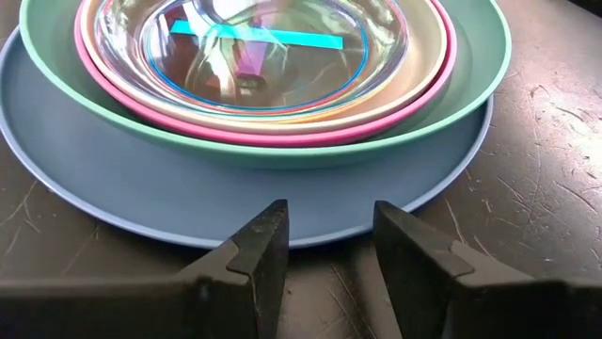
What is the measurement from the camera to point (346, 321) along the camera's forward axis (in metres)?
0.113

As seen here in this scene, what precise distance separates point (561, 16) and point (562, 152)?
0.182 meters

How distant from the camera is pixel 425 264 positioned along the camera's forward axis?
0.232 ft

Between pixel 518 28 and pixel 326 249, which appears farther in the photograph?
pixel 518 28

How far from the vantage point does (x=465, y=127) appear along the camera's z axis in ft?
0.538

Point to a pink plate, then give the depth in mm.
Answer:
(381, 125), 124 mm

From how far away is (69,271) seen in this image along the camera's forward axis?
4.57 inches

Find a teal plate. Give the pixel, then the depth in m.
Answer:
[470,70], 0.163 m

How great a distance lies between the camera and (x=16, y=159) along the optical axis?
143 millimetres

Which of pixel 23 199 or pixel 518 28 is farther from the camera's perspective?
pixel 518 28

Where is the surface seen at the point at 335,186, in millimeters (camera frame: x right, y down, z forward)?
(16, 7, 141)

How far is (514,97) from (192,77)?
0.662ft

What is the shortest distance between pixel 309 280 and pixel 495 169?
0.118m

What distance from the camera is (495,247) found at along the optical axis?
13.8 centimetres

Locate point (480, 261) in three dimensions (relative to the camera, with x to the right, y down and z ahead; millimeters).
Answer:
(38, 19, 65)

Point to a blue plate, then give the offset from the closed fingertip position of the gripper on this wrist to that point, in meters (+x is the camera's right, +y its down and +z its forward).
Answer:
[292,185], offset (-0.015, -0.012, 0.032)

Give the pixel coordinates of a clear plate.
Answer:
(274,56)

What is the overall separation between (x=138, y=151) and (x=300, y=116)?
3.13 inches

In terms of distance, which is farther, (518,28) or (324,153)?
(518,28)

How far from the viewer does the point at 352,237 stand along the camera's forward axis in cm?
13.3

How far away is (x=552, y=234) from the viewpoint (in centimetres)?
14.4
